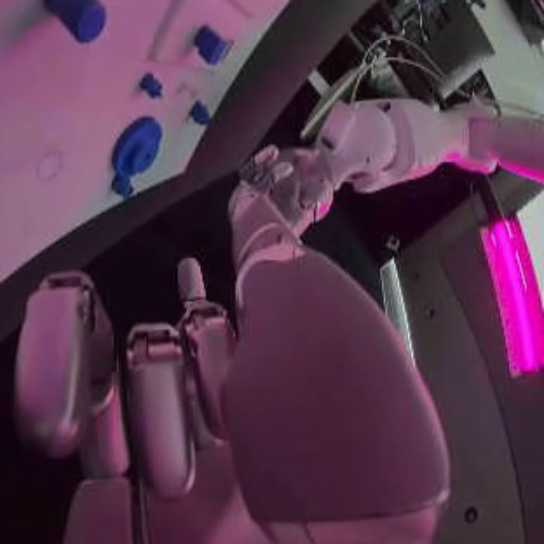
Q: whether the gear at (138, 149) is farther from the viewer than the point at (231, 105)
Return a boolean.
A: false
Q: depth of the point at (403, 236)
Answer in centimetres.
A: roughly 251.7 centimetres
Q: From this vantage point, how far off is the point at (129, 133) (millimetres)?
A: roughly 192 millimetres
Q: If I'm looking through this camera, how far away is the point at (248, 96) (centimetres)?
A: roughly 38.4 centimetres
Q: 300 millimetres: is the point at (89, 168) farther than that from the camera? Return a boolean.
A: false
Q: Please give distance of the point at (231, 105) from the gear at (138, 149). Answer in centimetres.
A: roughly 20.2 centimetres
